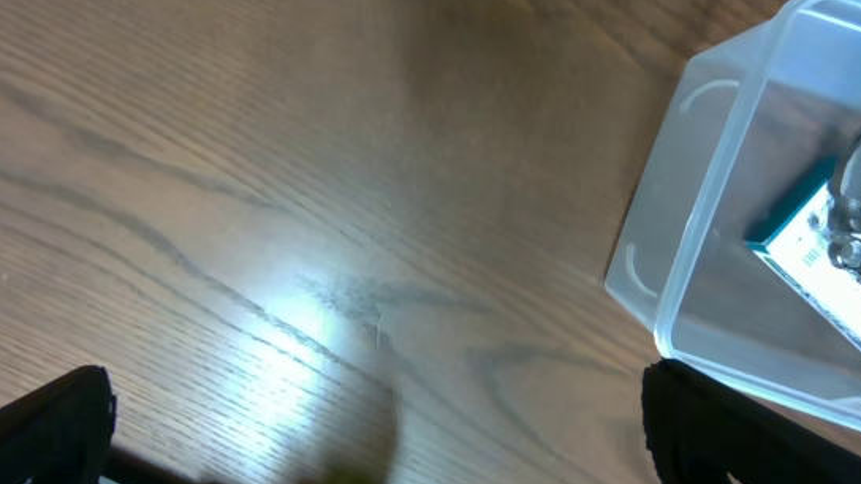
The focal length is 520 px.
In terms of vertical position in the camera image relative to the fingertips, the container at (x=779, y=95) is further up.
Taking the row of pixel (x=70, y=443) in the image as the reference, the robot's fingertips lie above it.
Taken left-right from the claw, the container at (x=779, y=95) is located 0.24 m to the right.
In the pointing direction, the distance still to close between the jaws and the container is 0.25 m.
